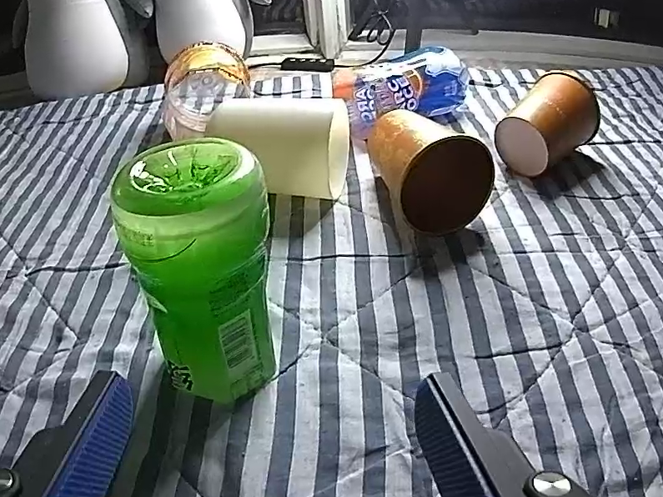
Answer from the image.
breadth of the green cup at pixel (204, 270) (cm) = 5.6
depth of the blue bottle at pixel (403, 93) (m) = 0.430
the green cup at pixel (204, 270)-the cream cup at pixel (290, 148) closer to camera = green cup
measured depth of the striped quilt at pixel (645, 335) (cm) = 24.5
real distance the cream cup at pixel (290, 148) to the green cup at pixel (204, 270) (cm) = 17.4
